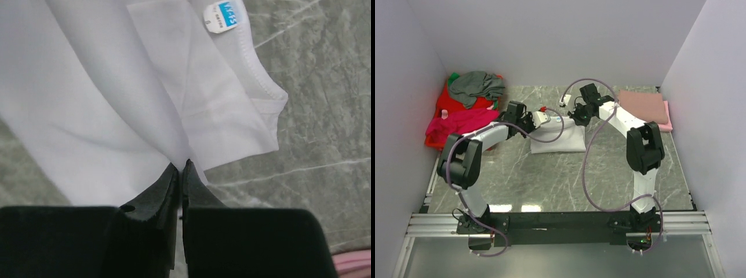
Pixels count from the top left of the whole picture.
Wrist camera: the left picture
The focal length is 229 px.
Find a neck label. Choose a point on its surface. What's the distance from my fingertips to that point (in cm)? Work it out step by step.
Where the fingertips would meet: at (181, 166), depth: about 14.9 cm
Neck label: at (223, 15), depth: about 19.7 cm
Forward = object depth - fingertip depth = 19.7 - 14.9 = 4.8 cm
Right of the fingertips: about 3.4 cm
Down from the fingertips: about -12.5 cm
Total distance = sqrt(forward^2 + right^2 + down^2) = sqrt(4.8^2 + 3.4^2 + (-12.5)^2) = 13.8 cm
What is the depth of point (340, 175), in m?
0.264
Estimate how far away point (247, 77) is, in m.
0.215
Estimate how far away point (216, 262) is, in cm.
2.9
